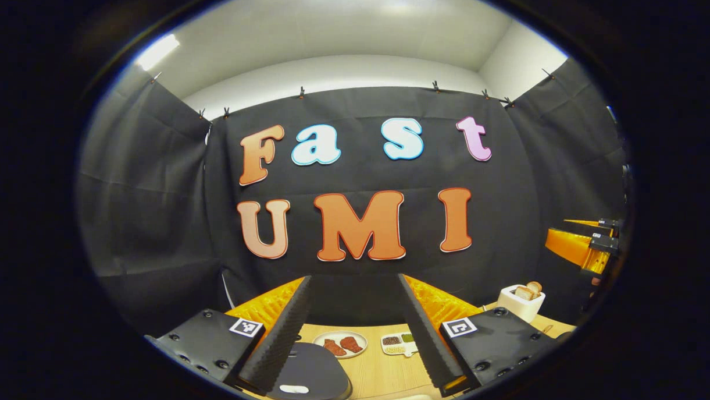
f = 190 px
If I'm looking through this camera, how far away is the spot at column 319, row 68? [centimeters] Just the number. 86.0
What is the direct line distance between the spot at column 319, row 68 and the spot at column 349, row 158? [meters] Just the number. 0.758
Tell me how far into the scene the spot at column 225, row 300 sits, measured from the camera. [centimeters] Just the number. 77.1
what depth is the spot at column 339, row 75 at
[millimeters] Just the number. 845
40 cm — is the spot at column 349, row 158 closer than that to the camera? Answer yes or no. No
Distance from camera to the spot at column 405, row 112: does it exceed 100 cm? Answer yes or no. No
